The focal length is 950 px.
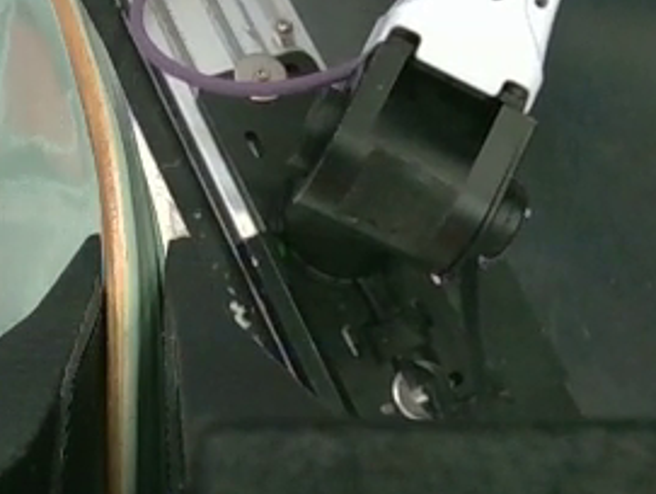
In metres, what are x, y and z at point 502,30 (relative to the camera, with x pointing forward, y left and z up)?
(0.363, -0.065, 0.082)

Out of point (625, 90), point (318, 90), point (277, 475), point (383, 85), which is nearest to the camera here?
point (277, 475)

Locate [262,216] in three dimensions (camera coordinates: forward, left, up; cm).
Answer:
(47.6, 3.3, 1.5)

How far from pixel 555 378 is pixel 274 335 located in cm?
14.2

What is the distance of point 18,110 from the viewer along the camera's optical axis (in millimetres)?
196

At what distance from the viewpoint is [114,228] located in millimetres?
119

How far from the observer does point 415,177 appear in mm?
357

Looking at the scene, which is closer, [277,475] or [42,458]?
[277,475]

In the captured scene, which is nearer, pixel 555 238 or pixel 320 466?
pixel 320 466

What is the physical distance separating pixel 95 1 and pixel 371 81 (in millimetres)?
227

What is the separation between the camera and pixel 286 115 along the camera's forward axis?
50.4 cm

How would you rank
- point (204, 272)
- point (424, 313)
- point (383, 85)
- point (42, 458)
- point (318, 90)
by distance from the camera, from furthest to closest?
1. point (318, 90)
2. point (424, 313)
3. point (383, 85)
4. point (204, 272)
5. point (42, 458)

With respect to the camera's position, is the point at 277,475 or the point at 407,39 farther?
the point at 407,39

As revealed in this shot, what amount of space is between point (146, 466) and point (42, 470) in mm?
38

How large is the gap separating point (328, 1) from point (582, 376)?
0.799ft

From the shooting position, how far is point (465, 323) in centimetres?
49.4

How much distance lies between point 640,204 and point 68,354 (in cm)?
50.5

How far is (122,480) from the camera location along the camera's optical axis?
11.0cm

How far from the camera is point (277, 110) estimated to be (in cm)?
50.3

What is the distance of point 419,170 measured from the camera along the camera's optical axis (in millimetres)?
357

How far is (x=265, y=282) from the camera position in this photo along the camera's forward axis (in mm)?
468

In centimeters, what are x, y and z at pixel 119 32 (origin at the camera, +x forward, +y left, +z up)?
(50.7, 11.4, 11.8)

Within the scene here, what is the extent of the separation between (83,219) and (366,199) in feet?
0.636
